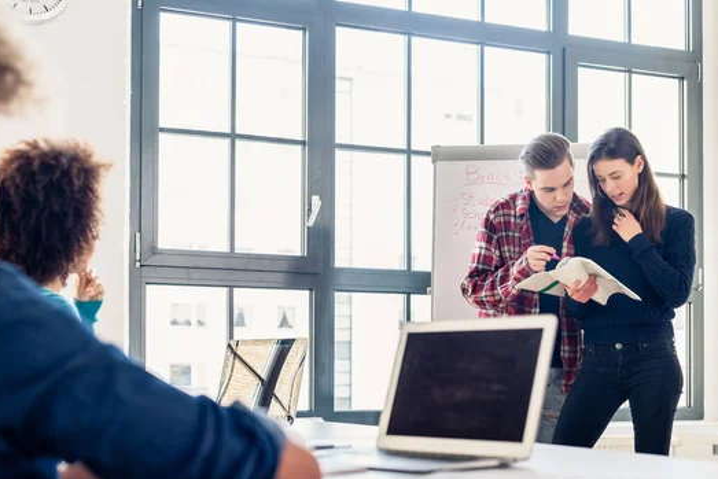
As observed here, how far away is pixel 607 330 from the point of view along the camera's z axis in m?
2.74

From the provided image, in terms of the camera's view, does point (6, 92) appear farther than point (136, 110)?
No

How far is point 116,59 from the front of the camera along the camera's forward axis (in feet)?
12.0

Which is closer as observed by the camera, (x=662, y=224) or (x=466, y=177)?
(x=662, y=224)

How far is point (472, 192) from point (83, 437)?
11.3 ft

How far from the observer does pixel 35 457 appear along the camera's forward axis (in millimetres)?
778

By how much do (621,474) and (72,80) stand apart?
2.85m

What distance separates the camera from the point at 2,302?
2.38 feet

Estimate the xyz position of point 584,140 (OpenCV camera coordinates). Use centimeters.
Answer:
(110, -48, 471)

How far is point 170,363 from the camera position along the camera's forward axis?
3895 mm

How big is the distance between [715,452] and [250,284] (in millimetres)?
2015

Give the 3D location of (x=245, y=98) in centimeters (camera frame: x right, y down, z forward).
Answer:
(-48, -59, 406)

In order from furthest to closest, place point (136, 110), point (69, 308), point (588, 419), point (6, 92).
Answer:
point (136, 110) → point (588, 419) → point (69, 308) → point (6, 92)

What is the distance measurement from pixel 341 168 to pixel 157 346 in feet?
3.62

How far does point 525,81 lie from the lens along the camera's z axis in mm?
4639

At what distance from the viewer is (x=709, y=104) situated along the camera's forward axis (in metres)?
4.90

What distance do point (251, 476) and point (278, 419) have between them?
1858mm

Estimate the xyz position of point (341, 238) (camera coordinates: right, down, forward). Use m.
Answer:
(-0.08, -0.01, 4.21)

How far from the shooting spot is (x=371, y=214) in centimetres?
427

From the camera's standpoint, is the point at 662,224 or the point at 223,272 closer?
the point at 662,224

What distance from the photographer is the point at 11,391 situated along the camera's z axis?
2.33ft

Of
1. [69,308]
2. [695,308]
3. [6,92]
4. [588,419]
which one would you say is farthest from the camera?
[695,308]

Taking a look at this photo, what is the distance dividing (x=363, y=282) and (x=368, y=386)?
1.54 feet
